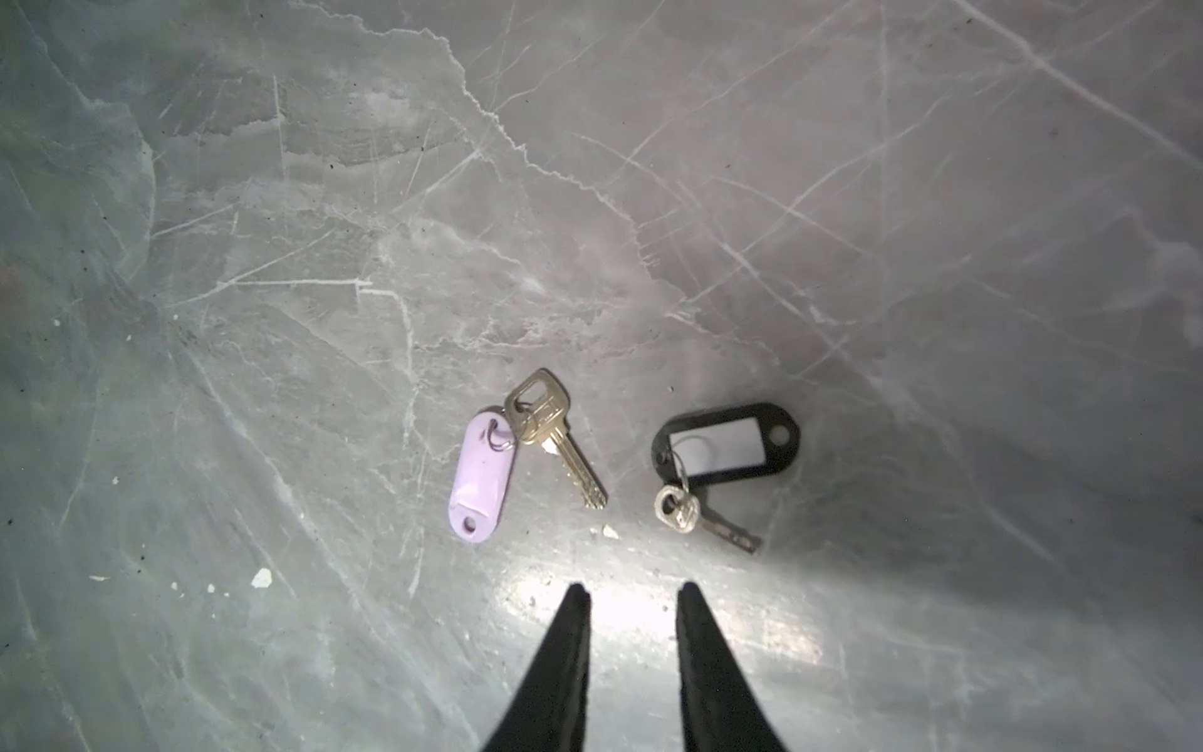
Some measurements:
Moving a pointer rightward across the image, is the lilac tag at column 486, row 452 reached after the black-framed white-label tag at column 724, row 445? no
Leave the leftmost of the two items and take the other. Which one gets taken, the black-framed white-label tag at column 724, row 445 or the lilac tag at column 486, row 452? the black-framed white-label tag
